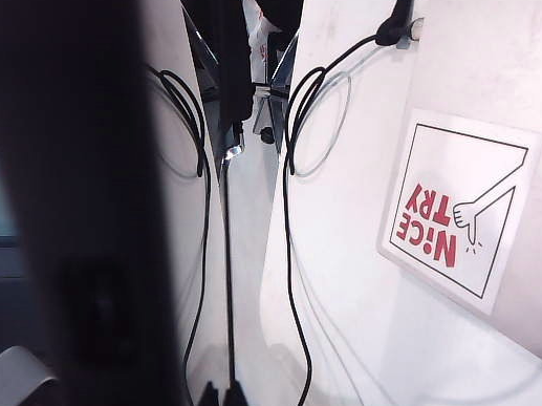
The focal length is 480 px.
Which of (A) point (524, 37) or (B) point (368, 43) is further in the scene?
(B) point (368, 43)

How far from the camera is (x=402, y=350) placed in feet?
1.046

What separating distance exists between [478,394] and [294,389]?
0.238 metres

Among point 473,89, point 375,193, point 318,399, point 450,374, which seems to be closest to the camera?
point 473,89

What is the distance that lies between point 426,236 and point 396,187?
41 mm

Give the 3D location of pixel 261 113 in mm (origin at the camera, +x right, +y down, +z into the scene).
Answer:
(-42, -388, 2088)

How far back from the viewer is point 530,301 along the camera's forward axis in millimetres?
222

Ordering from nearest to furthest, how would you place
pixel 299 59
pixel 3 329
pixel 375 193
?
pixel 375 193 → pixel 299 59 → pixel 3 329

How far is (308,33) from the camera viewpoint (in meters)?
0.459

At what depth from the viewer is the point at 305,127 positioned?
18.04 inches

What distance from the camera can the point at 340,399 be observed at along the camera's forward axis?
391mm

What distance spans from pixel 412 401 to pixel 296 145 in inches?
10.12

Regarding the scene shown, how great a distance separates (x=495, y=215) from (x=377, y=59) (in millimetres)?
168

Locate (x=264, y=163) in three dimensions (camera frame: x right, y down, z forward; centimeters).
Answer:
(-2.8, -17.7, 212.5)

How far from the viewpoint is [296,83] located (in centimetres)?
48.0

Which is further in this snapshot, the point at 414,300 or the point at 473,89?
the point at 414,300

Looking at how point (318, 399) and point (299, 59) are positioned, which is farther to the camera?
point (299, 59)

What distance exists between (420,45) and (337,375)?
10.22 inches

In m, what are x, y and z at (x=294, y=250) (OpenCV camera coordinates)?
(0.023, 0.047, 0.469)

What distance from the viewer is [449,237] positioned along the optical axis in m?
0.268

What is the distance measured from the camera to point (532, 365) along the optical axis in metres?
0.232

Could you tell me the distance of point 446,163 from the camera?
27.2cm

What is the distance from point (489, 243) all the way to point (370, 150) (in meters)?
0.136
